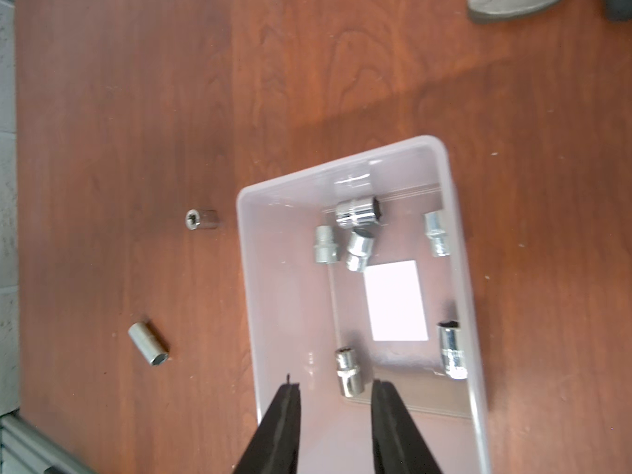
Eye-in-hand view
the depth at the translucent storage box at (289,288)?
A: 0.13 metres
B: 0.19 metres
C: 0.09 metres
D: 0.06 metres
B
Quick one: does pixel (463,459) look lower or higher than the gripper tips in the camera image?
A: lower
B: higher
A
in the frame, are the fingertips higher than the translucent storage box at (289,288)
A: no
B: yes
A
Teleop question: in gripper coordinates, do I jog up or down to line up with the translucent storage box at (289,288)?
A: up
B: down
B
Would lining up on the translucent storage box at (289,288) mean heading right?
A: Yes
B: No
B
